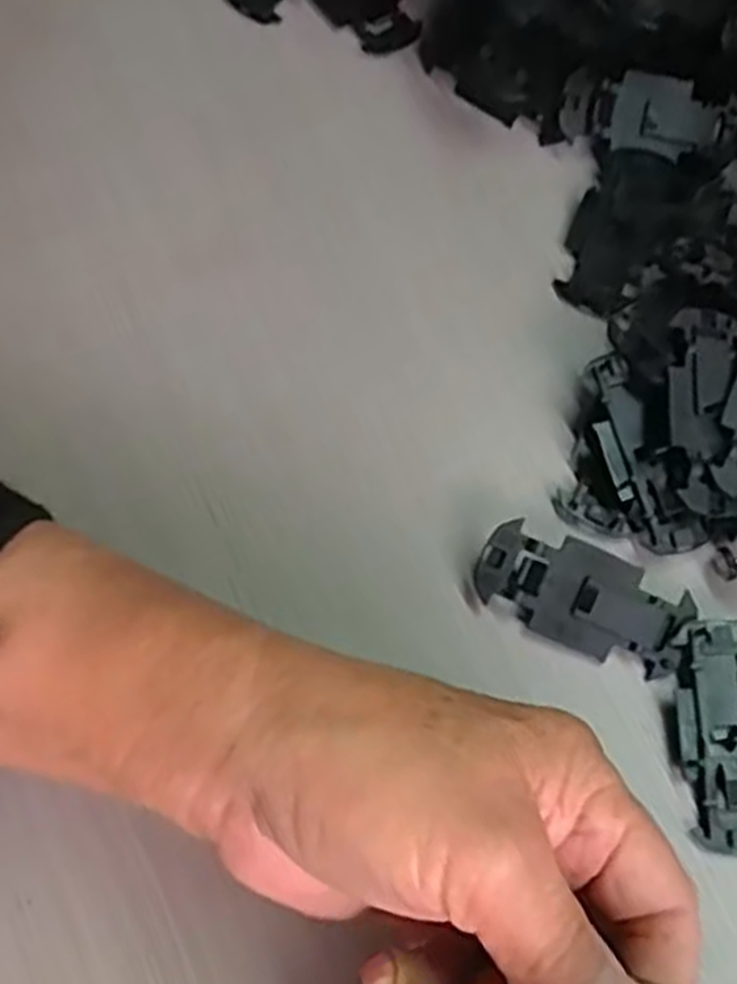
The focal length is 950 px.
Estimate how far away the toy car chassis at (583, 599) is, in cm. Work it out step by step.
Edge pixels: (478, 556), (680, 647)
Physical span ≈ 6.5 cm
Span in pixels = √((680 - 478)² + (647 - 556)²) = 222 px
Depth = focal length · physical span / span in pixels = 950 · 6.5 / 222 = 27.8 cm
